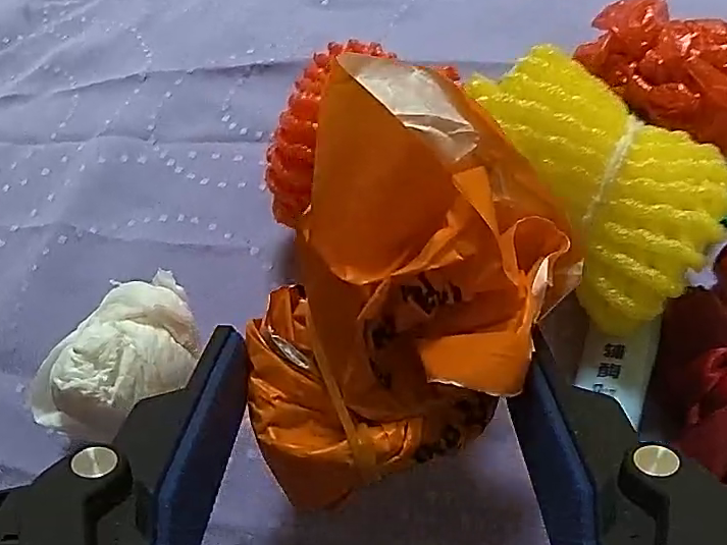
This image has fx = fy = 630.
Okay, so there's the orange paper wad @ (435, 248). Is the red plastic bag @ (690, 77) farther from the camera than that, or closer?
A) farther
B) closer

A

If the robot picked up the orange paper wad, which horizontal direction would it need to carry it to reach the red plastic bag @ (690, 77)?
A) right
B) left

A

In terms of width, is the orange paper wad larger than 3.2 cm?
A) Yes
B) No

A

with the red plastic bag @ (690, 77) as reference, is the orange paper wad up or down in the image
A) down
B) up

A

